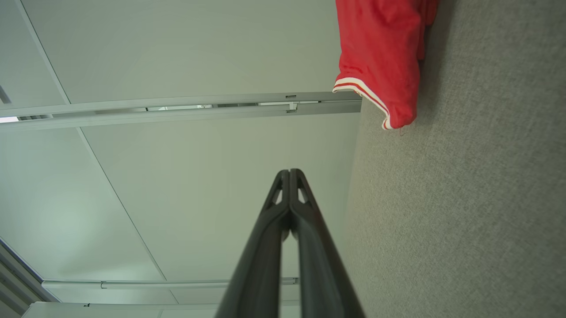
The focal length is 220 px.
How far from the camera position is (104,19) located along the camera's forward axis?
56.2 cm

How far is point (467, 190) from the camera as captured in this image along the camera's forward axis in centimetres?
14.8

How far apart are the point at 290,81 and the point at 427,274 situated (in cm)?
60.3

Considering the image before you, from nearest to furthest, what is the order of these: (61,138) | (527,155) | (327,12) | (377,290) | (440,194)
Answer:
(527,155) → (440,194) → (377,290) → (327,12) → (61,138)

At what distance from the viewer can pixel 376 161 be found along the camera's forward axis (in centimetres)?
28.2

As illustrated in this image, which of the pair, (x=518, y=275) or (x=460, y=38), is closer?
(x=518, y=275)

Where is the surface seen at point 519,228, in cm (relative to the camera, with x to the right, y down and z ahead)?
(13.3, 4.0, 11.6)

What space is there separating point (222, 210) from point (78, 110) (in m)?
0.590

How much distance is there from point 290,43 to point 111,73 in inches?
21.11

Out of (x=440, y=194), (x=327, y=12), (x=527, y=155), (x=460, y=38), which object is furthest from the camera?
(x=327, y=12)

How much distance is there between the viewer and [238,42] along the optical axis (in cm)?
61.5

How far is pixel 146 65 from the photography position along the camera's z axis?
62.5 cm

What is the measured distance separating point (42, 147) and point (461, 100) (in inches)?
43.84

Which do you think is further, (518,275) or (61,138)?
(61,138)

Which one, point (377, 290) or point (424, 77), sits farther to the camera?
point (377, 290)

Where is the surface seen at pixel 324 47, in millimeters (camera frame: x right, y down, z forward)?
(119, -324, 632)

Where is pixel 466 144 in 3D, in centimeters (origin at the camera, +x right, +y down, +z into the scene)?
(12.6, -0.9, 14.8)

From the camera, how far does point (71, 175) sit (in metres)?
0.771

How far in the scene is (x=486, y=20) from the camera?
0.126m

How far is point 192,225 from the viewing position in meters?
0.946

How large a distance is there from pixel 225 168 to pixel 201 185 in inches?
4.74

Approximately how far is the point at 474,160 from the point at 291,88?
1.962ft

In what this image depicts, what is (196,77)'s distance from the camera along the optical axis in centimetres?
65.3
